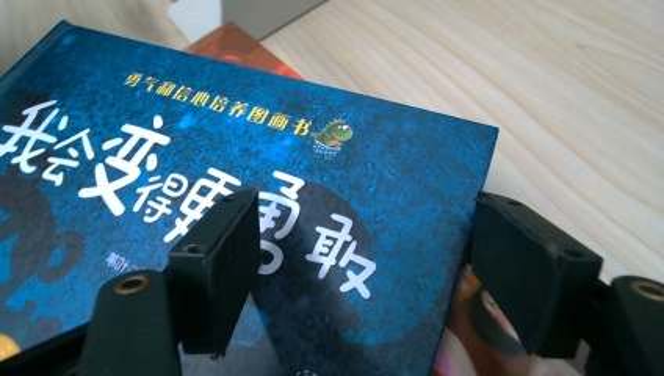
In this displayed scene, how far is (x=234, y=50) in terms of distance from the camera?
16.1cm

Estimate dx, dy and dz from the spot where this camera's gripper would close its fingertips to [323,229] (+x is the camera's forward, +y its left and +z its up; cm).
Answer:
(-2.0, 1.1, -0.5)

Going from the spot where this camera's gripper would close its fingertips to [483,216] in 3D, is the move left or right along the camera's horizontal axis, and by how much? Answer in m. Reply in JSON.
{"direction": "right", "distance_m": 0.029}

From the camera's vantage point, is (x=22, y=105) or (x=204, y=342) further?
(x=22, y=105)

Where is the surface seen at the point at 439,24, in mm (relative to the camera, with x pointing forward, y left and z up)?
(198, -63, 96)

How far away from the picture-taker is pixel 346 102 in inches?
4.55

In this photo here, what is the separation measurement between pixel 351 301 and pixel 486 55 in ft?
0.527

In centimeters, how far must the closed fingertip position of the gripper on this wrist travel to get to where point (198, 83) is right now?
8.1

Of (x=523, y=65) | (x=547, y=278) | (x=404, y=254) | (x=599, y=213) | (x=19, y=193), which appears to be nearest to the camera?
(x=547, y=278)

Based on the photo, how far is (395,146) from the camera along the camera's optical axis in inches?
4.00

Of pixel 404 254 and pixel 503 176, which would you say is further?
pixel 503 176

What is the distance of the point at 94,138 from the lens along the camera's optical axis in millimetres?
124

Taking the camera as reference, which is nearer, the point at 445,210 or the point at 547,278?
the point at 547,278

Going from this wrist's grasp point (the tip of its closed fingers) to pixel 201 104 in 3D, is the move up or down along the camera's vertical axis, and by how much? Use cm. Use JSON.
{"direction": "up", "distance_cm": 3.8}

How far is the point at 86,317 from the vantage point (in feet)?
0.289

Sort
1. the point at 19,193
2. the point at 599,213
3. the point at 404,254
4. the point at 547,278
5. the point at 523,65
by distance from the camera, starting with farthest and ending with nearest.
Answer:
the point at 523,65 > the point at 599,213 > the point at 19,193 > the point at 404,254 > the point at 547,278

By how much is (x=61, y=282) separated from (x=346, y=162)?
0.086m

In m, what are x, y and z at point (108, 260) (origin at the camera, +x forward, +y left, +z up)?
(0.094, 0.062, -0.020)

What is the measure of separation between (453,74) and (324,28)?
85 mm

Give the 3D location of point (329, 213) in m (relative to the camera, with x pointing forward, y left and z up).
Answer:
(0.094, 0.001, -0.007)

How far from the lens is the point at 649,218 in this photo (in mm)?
132

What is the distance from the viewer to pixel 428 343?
78 millimetres

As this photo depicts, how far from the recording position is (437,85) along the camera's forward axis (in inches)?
7.02

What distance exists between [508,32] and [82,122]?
0.212 m

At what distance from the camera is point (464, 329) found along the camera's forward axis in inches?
3.59

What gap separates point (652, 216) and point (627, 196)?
11 millimetres

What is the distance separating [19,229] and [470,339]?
137 millimetres
